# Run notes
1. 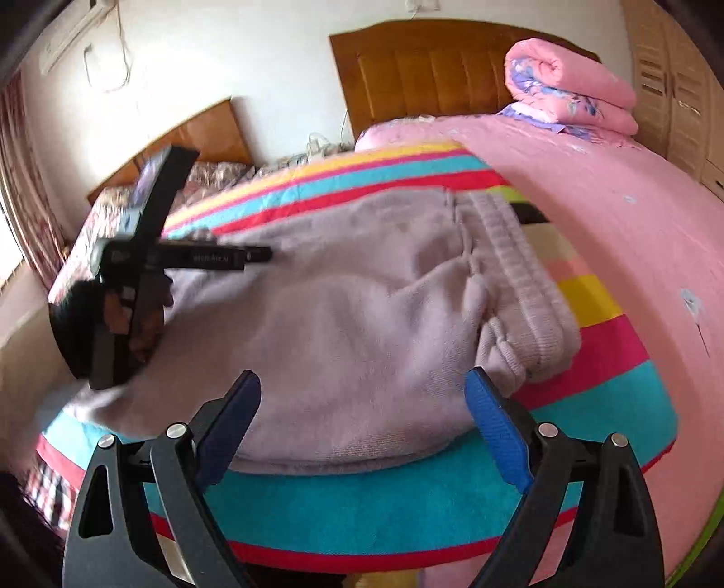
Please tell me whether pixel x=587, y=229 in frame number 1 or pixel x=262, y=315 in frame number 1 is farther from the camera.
pixel x=587, y=229 in frame number 1
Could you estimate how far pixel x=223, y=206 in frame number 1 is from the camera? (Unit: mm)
459
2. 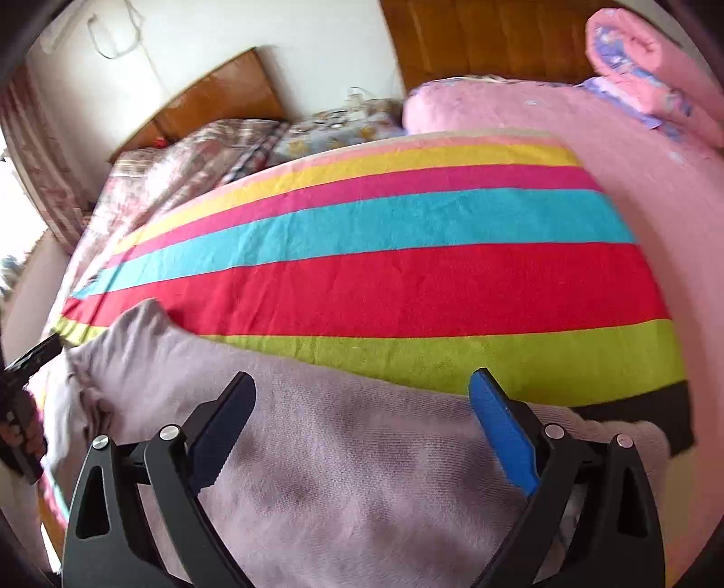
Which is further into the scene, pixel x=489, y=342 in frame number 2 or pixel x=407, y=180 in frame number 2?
pixel x=407, y=180 in frame number 2
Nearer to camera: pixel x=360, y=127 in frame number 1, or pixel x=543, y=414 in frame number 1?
pixel x=543, y=414 in frame number 1
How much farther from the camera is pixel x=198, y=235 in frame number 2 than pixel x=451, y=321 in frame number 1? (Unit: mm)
153
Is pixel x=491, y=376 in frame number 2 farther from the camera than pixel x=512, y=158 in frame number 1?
no
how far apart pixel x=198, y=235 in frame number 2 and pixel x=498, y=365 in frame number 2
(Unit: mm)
339
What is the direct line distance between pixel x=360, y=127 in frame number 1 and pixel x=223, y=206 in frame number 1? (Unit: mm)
1094
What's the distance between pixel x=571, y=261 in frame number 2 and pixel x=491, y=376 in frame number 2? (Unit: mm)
113
